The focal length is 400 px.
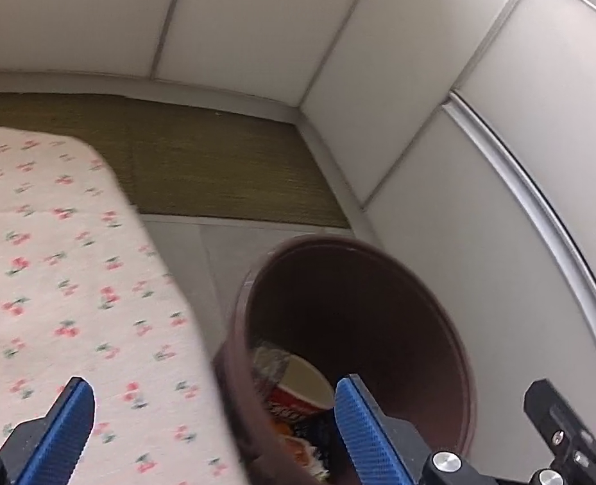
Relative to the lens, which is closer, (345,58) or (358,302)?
(358,302)

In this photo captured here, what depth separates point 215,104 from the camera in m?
0.959

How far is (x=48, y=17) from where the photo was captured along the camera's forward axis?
59.2cm

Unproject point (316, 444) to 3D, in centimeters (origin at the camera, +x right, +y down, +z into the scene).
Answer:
(3.3, 25.3, 45.6)

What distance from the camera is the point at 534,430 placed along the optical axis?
0.456m

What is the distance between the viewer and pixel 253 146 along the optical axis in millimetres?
958

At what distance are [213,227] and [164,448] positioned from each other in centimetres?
53.5

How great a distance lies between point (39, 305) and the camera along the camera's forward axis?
0.229 metres

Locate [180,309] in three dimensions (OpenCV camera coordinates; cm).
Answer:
(-9.0, 5.2, 29.2)

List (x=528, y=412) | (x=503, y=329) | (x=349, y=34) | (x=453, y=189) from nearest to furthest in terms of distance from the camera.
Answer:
(x=528, y=412) → (x=503, y=329) → (x=453, y=189) → (x=349, y=34)

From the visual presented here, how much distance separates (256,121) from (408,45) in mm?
492

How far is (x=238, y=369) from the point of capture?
248mm

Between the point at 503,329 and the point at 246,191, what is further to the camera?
the point at 246,191

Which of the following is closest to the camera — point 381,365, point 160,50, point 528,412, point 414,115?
point 528,412

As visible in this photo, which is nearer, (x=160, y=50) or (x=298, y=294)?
(x=298, y=294)

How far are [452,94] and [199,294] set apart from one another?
554mm

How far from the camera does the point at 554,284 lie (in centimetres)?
46.9

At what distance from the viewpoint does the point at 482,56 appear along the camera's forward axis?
0.566 metres

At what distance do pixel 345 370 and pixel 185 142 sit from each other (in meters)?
0.616

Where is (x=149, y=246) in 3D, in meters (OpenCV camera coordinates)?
(-0.123, 0.003, 0.315)

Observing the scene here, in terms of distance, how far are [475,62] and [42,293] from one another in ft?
2.278

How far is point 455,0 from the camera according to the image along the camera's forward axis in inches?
23.44

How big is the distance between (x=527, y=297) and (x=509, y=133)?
0.241 m
